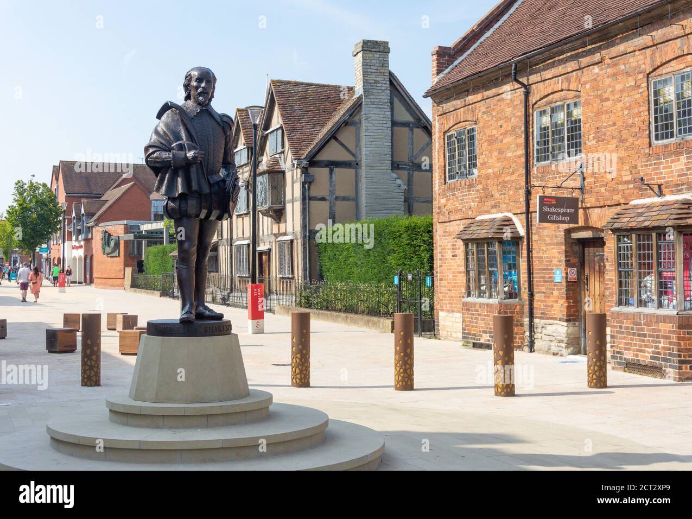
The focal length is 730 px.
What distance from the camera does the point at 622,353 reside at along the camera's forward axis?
13.3 metres

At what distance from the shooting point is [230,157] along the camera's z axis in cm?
803

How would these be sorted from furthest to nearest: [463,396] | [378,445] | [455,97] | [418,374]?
[455,97] → [418,374] → [463,396] → [378,445]

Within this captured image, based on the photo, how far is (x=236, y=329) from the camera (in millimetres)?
21494

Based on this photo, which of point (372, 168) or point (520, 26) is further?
point (372, 168)

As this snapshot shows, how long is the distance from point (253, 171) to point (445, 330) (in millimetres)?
9209

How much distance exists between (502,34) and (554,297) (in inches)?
304

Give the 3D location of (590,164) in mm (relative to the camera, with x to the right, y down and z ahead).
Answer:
(4854, -1882, 14587)

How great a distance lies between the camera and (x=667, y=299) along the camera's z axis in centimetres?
1264

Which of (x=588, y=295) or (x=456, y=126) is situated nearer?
(x=588, y=295)

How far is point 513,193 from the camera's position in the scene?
16.7 metres

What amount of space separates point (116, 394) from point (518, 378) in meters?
7.20

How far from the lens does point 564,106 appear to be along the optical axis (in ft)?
50.8

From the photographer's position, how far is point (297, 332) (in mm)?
11389

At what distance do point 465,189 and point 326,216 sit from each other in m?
11.8

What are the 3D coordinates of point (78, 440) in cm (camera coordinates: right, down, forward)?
(-228, 154, 627)

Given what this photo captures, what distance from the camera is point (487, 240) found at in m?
17.0

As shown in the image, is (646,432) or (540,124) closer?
(646,432)

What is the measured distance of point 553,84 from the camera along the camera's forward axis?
1566 cm

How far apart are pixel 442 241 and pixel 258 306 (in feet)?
17.4

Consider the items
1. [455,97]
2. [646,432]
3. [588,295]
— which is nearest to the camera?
[646,432]

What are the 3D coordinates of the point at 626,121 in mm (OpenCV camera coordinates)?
(5236, -2567, 13697)

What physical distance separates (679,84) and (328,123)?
19580 millimetres
